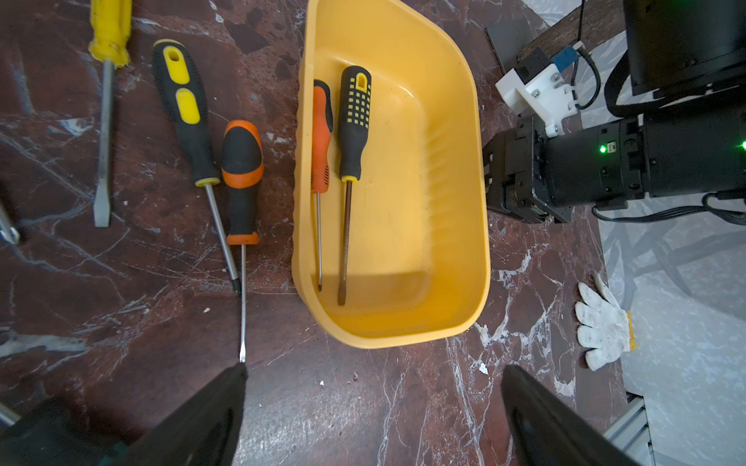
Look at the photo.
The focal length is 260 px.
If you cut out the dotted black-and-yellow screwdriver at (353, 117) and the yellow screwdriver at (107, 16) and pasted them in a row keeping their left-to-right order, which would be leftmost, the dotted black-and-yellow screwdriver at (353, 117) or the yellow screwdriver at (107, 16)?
the yellow screwdriver

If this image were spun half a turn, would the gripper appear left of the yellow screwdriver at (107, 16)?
yes

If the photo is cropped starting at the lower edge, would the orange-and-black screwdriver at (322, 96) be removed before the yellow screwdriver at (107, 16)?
yes

